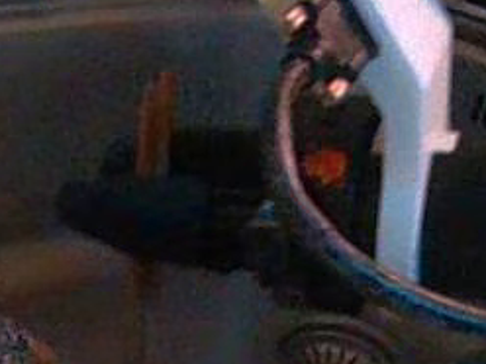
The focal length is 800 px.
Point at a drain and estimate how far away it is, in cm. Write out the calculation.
Pixel: (334, 355)
Opposite edges: (279, 359), (393, 350)
Span in pixels = sqrt((393 - 279)**2 + (359 - 350)**2) = 114 px
Physical span ~ 8.3 cm
Depth = focal length * physical span / span in pixels = 800 * 8.3 / 114 = 58.2 cm
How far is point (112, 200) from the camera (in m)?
0.237
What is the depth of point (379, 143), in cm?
19.9
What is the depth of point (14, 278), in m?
0.538
